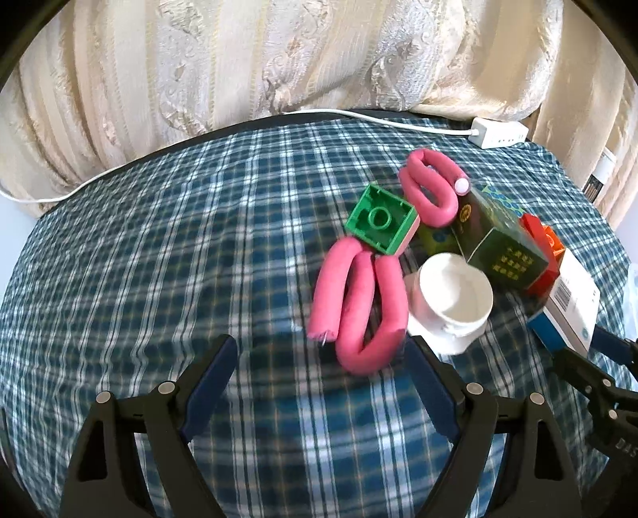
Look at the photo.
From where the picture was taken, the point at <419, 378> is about 0.086 m away.
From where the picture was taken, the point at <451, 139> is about 0.293 m away.
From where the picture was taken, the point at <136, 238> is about 0.195 m away.
